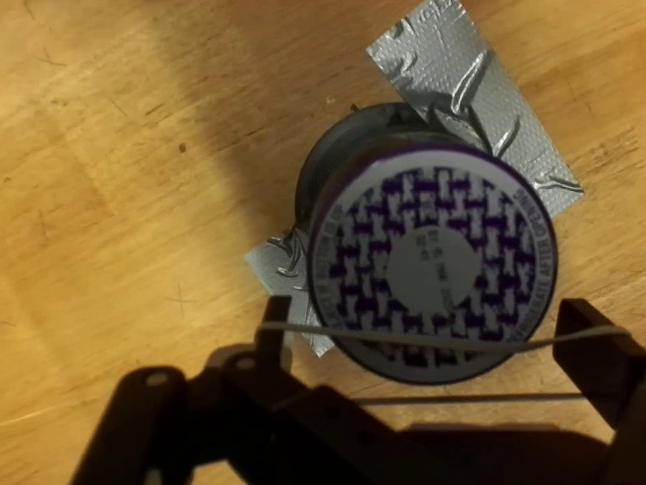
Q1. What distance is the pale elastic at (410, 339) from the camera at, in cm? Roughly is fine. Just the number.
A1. 13

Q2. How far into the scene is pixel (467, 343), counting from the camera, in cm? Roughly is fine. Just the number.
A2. 13

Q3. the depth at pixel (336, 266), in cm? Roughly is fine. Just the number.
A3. 12

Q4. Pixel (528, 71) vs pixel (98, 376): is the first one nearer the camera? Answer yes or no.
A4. Yes.

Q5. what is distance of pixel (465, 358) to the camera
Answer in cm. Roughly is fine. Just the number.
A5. 13

